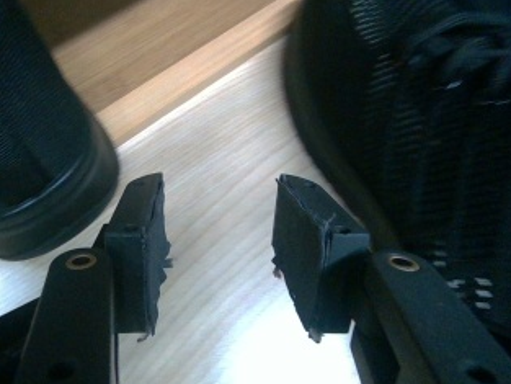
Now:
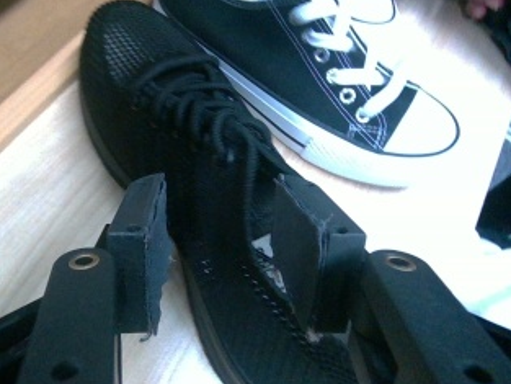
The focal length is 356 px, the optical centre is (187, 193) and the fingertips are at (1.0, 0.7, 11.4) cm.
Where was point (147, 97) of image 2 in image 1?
[428, 54]
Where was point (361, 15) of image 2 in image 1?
out of view
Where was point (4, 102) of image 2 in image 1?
[204, 46]
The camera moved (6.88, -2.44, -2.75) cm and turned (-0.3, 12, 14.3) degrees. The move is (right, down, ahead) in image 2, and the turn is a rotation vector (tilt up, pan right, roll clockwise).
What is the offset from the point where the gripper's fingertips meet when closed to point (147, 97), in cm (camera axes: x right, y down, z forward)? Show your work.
Same point in image 1: (428, 54)
Lens distortion: small
With the camera's turn undone = (428, 54) rotated by (0.3, -12, -14.3) degrees = (296, 24)
Shift in x = 296 - 147 = 149 px
Pixels from centre = 296 - 187 = 109 px
Depth = (focal length · move right - pixels from centre · move ahead) / shift = (356 · 6.88 - 109 · (-2.75)) / 149 = (2449.28 - (-299.75)) / 149 = 2749.03 / 149 = 18.4 cm
Right of the camera = (x - centre x) · depth / focal length = (147 - 187) · 18.4 / 356 = -2.1 cm
Down from the camera = (y - centre y) · depth / focal length = (97 - 193) · 18.4 / 356 = -5.0 cm
From the fingertips = (right, down, depth) - fingertips = (-2.1, -5.0, 18.4) - (1.0, 0.7, 11.4) = (-3.1, -5.7, 7.0) cm
Between the fingers? no
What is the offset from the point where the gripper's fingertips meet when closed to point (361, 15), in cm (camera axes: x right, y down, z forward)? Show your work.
Same point in image 1: out of view, so can't triangulate
Depth by eye ≈ 26.1 cm
Right of the camera ≈ 12.9 cm
Down from the camera ≈ -13.2 cm
From the fingertips = (right, down, depth) - fingertips = (12.9, -13.2, 26.1) - (1.0, 0.7, 11.4) = (11.9, -13.9, 14.7) cm
Between the fingers? no
